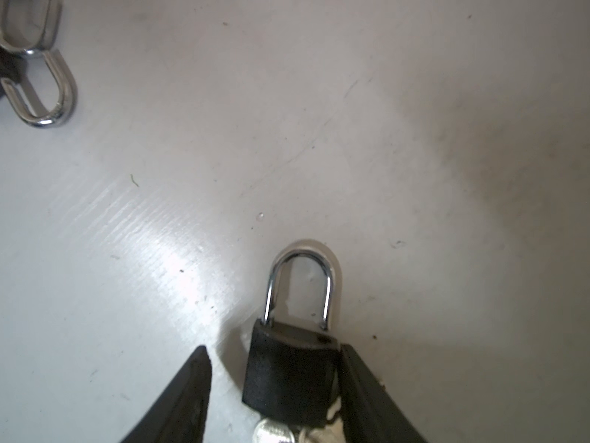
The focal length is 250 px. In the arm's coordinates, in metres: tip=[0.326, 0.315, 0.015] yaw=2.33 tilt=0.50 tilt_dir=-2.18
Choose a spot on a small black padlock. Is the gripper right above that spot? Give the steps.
Small black padlock: at (289, 371)
Where the gripper would land: (271, 359)
Offset right in the image ~ 0.006 m
Offset up in the image ~ -0.002 m
Image right, in the arm's axes = (cos(yaw), sin(yaw)) = (cos(2.33), sin(2.33)) = (-0.688, 0.725)
Image up, in the arm's axes = (-sin(yaw), cos(yaw)) = (-0.725, -0.688)
Move = offset right * image right + offset up * image up = 0.006 * (-0.688, 0.725) + (-0.002) * (-0.725, -0.688) = (-0.003, 0.006) m
New position = tip + move = (0.326, 0.315) + (-0.003, 0.006) = (0.323, 0.321) m
Length of the move = sqrt((-0.003)**2 + 0.006**2) = 0.007 m
Lined up (within 0.02 m)? 0.007 < 0.02, so yes
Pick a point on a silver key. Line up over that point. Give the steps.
Silver key: at (271, 432)
Where the gripper would land: (271, 359)
Offset right in the image ~ -0.001 m
Offset up in the image ~ -0.030 m
Image right, in the arm's axes = (cos(yaw), sin(yaw)) = (cos(2.33), sin(2.33)) = (-0.688, 0.725)
Image up, in the arm's axes = (-sin(yaw), cos(yaw)) = (-0.725, -0.688)
Move = offset right * image right + offset up * image up = -0.001 * (-0.688, 0.725) + (-0.030) * (-0.725, -0.688) = (0.022, 0.020) m
New position = tip + move = (0.326, 0.315) + (0.022, 0.020) = (0.348, 0.335) m
Length of the move = sqrt(0.022**2 + 0.020**2) = 0.030 m
Lined up to begin with (within 0.02 m)? 0.030 >= 0.02, so no
